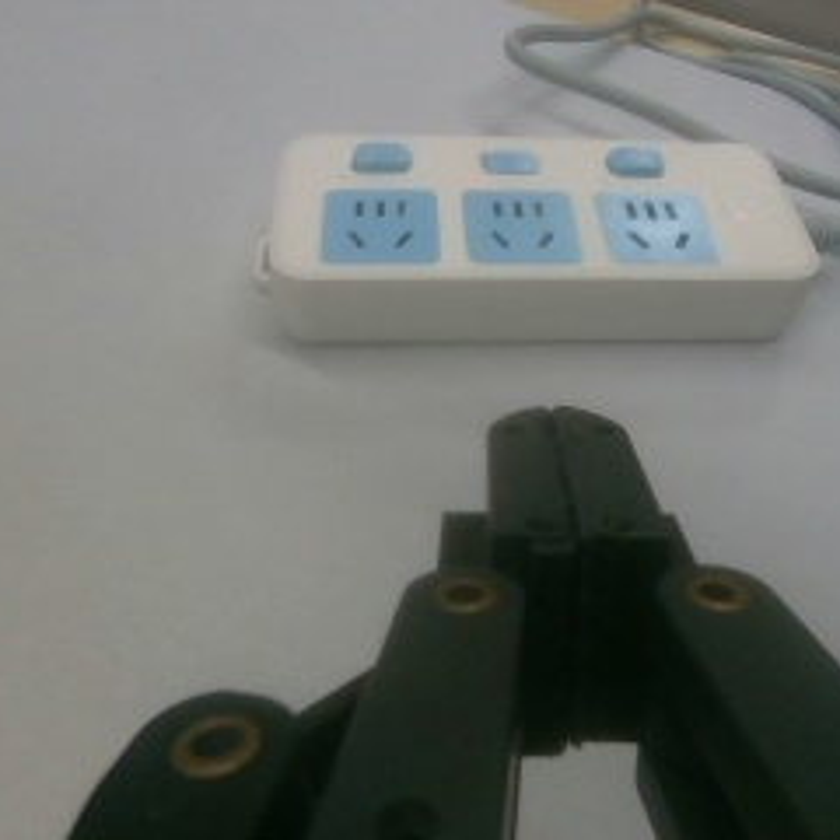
Query: Could you estimate how far the power strip is from the camera?
1: 15in
2: 9in
3: 26in
Result: 2
Query: Measure longest side of the power strip.
1: 3in
2: 6in
Result: 2
